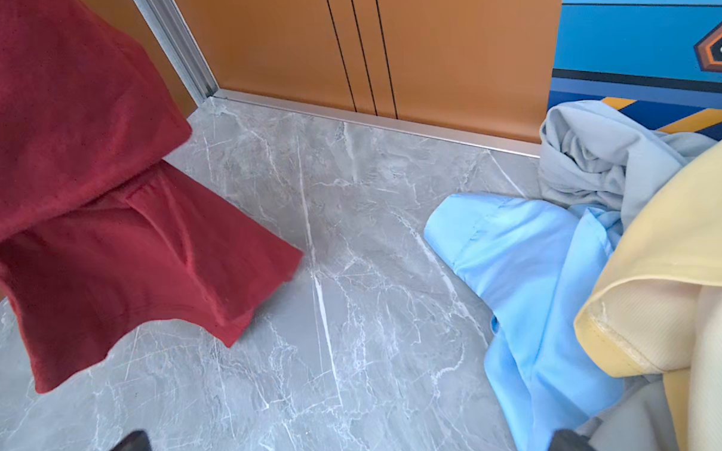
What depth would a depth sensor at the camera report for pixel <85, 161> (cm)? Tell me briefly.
The camera sees pixel <85, 161> at a depth of 22.4 cm.
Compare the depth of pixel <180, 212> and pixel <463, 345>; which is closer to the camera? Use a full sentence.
Of pixel <180, 212> and pixel <463, 345>, the lower depth value goes to pixel <180, 212>.
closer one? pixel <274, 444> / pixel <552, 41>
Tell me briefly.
Depth-wise, of pixel <274, 444> and pixel <552, 41>, the nearer is pixel <274, 444>.
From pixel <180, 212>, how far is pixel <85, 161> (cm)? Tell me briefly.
Pixel <180, 212> and pixel <85, 161> sit about 6.8 cm from each other.
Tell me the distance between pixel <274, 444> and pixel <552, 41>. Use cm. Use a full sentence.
In the real scene, pixel <274, 444> and pixel <552, 41> are separated by 44.6 cm, point to point.
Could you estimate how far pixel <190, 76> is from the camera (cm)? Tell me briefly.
The image puts pixel <190, 76> at a depth of 74.2 cm.
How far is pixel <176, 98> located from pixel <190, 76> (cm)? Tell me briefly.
As the crow flies, pixel <176, 98> to pixel <190, 76> is 4.8 cm.
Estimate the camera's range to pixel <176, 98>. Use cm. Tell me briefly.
Pixel <176, 98> appears at a camera distance of 74.4 cm.
